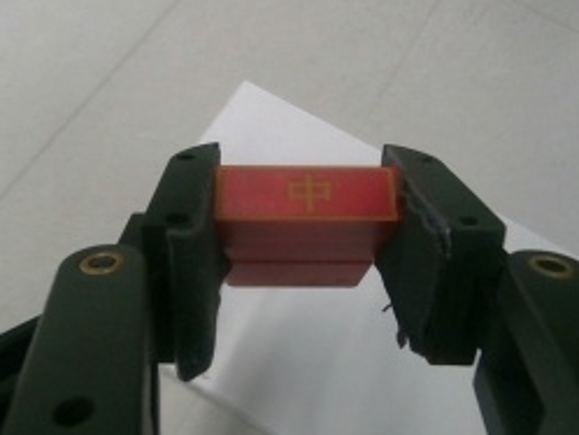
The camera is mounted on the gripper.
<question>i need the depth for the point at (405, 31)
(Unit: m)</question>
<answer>From where the picture was taken, the point at (405, 31) is about 0.216 metres away.</answer>
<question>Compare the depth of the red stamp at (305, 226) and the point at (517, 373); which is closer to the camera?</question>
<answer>When the red stamp at (305, 226) and the point at (517, 373) are compared by distance to the camera, the closer is the point at (517, 373).</answer>
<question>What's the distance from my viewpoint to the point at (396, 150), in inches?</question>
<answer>Measured from the camera, the point at (396, 150) is 4.3 inches away.</answer>
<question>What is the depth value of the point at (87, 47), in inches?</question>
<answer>Measured from the camera, the point at (87, 47) is 7.6 inches away.</answer>
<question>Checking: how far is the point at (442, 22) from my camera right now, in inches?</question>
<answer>The depth of the point at (442, 22) is 8.7 inches.</answer>
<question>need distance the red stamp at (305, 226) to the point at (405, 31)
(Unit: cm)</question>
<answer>Straight-line distance, the red stamp at (305, 226) to the point at (405, 31): 15.0 centimetres.</answer>
